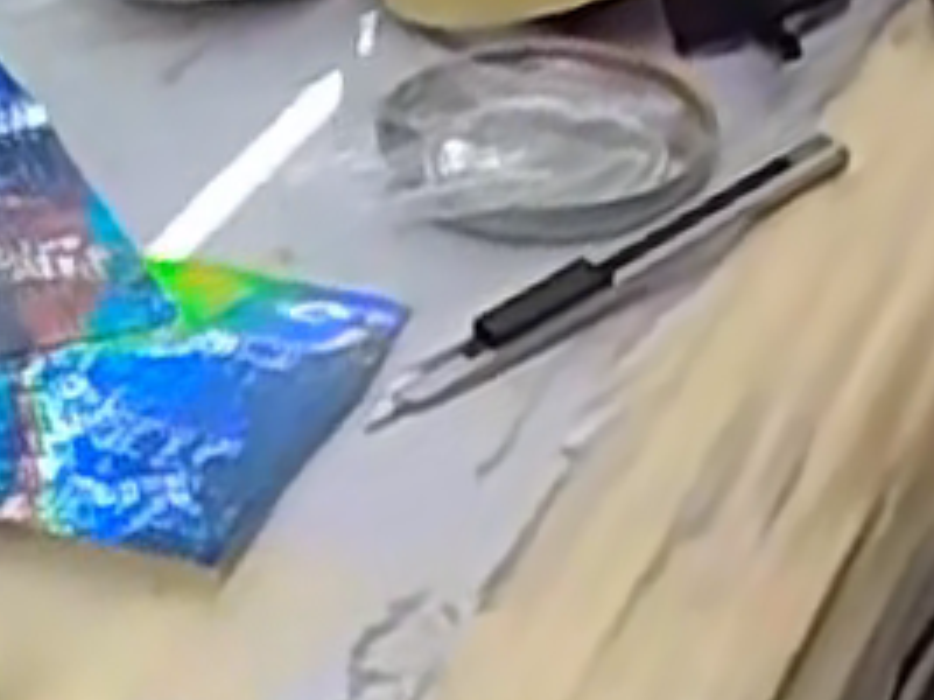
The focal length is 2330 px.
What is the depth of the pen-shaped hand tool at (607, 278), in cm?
50.9
